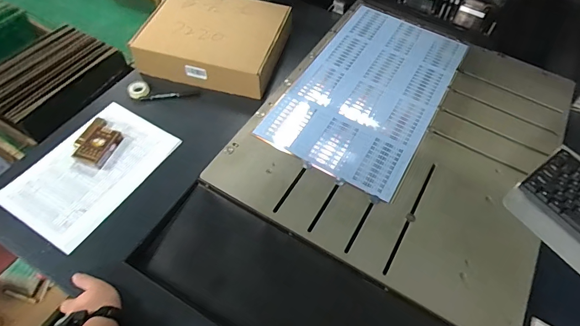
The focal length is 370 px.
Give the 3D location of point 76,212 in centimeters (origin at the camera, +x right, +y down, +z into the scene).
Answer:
(-40.6, 9.3, 74.3)

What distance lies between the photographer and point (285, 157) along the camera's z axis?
0.80 metres

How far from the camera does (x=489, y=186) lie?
2.470 ft

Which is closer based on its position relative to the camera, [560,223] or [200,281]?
[560,223]

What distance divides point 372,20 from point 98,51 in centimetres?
136.2

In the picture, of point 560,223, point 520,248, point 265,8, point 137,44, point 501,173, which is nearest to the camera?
point 560,223

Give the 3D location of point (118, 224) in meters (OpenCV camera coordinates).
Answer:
(-0.326, 0.117, 0.737)

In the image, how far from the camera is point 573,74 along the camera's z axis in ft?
3.59

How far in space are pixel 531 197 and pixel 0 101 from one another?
190.9 cm

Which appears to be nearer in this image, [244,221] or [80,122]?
[244,221]

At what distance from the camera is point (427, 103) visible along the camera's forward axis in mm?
887

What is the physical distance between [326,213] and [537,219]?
368mm

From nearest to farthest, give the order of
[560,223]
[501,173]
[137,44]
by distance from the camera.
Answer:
1. [560,223]
2. [501,173]
3. [137,44]

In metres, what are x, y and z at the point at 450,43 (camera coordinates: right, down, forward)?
(0.456, -0.338, 1.011)

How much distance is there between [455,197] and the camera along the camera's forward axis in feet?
2.44

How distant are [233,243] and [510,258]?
525mm

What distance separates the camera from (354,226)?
0.71 meters

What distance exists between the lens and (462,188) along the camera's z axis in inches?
29.65

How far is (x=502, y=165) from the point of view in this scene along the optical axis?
78.4 centimetres

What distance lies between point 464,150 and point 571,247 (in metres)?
0.29

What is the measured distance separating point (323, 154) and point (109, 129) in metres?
0.47

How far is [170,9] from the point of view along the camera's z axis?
96.0 cm

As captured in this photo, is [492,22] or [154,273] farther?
[492,22]
